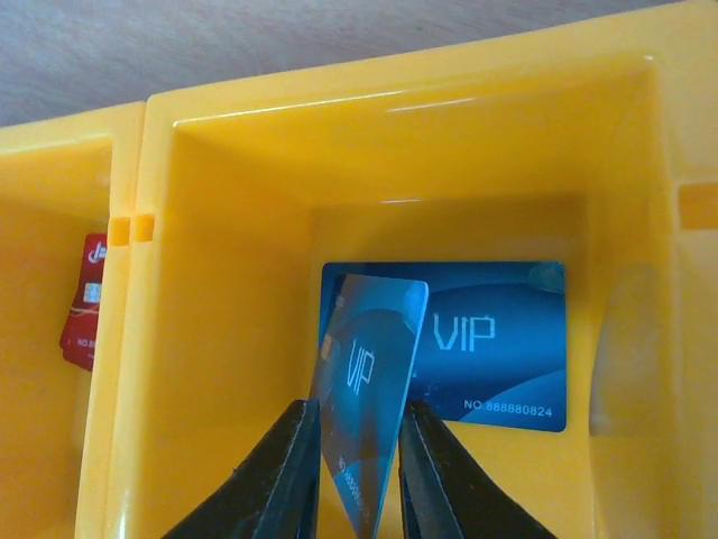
Q: State whether the red card at (79,336) appears to the right or left of the fingertips in the image.
A: left
Q: Someone wants to drag the blue card at (365,362) to the red card at (79,336). Do they drag it right or left in the picture?
A: left
Q: hey, quick one: if someone slid the red card at (79,336) over to the blue card at (365,362), would it be getting closer to the camera or farther from it?
A: closer
